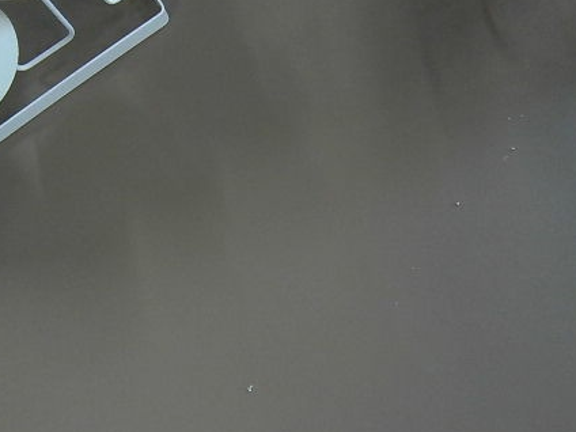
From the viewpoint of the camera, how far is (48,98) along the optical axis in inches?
16.09

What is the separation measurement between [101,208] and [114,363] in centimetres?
9.9

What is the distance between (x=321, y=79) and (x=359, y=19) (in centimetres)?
4.7

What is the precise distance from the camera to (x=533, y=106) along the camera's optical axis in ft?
1.336

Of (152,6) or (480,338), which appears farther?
(152,6)

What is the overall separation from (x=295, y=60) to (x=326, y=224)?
11.0 cm

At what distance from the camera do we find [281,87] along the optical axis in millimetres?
414

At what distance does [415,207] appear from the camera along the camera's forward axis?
15.72 inches

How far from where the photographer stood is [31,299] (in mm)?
397

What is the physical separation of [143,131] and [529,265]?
25.8 cm

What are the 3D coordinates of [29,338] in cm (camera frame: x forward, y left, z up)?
(39.3, 16.4, -7.8)

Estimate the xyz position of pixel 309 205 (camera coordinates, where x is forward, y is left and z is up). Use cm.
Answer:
(40.1, -1.3, 0.6)

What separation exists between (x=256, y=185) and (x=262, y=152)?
2.2 cm

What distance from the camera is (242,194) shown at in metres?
0.404

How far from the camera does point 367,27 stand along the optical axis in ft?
1.372

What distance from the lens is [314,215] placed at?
400mm

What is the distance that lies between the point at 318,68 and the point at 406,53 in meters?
0.057

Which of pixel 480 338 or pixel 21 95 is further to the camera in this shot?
pixel 21 95

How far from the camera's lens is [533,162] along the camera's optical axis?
1.318 ft

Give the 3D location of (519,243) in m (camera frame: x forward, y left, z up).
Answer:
(0.394, -0.143, -0.017)
